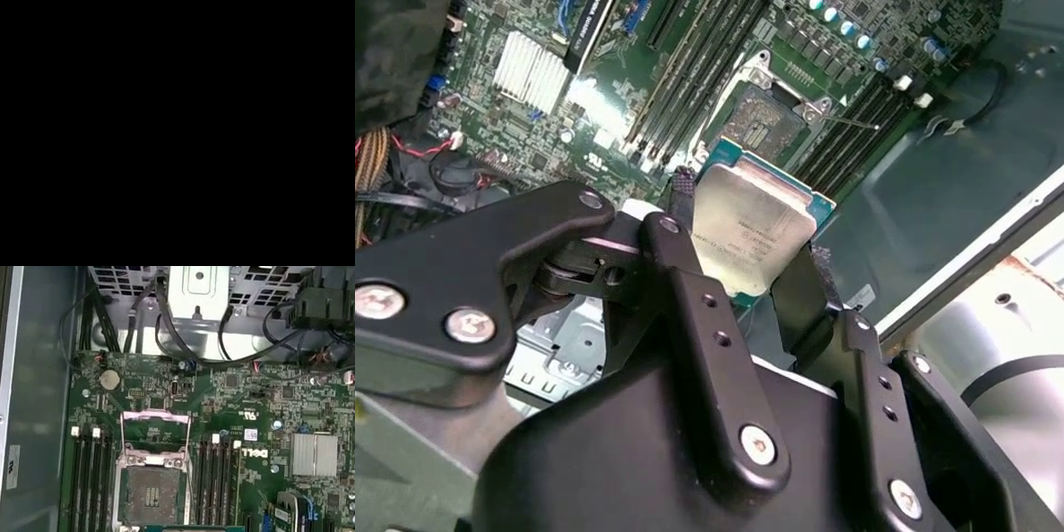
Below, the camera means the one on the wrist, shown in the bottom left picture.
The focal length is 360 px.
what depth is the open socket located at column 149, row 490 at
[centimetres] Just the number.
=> 34.5
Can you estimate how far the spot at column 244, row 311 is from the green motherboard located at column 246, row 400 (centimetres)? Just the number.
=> 9.9
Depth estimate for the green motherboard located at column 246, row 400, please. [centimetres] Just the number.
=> 36.4
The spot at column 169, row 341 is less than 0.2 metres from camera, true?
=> No
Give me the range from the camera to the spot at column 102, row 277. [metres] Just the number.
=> 0.348
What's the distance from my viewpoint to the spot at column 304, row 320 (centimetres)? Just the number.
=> 31.1
